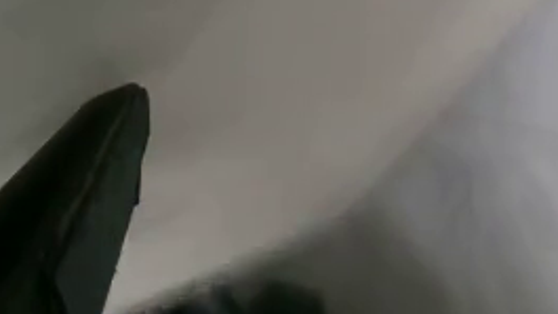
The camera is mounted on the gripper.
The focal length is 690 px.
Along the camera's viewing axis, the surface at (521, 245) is 0.672 m out.
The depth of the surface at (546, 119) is 0.662 m.
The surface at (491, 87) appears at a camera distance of 0.679 m.
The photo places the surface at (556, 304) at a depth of 0.664 m.
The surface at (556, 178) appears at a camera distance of 0.659 m.
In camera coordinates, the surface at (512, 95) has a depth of 0.673 m.
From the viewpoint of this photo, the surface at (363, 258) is 0.724 m away.
